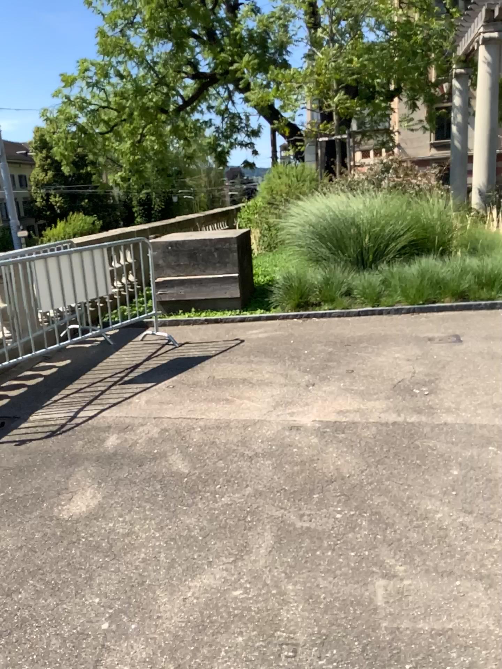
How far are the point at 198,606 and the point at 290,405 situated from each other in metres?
1.88

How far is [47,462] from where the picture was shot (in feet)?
10.7

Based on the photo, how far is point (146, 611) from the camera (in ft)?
6.54

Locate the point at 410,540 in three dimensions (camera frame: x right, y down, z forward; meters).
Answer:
(0.66, 0.87, 2.23)

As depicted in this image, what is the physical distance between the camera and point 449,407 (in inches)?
136

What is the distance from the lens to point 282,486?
2760 millimetres

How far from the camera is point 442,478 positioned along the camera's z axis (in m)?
2.67

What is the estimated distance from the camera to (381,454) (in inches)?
117

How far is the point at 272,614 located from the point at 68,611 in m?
0.77

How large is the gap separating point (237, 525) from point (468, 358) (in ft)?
8.40

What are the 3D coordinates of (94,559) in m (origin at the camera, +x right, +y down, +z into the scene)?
(-0.66, 0.99, 2.33)

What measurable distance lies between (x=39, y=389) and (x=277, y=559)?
10.0 ft

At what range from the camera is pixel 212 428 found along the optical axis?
11.6ft

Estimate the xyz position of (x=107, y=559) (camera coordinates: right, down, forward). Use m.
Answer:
(-0.61, 0.99, 2.32)

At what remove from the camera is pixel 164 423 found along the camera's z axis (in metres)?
3.67

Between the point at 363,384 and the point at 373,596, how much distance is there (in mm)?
2110

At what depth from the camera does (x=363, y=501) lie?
8.33ft

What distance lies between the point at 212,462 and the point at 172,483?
280mm
